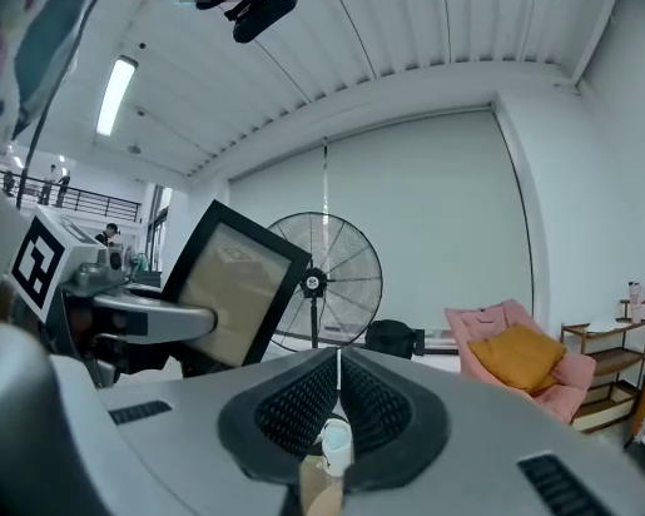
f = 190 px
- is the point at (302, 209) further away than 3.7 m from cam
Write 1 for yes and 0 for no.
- 0
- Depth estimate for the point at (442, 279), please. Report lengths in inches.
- ~50.2 in
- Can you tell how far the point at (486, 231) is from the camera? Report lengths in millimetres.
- ~1127 mm
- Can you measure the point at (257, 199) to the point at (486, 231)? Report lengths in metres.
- ~2.430 m
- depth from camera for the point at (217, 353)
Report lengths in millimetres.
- ~156 mm
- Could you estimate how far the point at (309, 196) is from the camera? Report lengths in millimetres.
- ~1925 mm
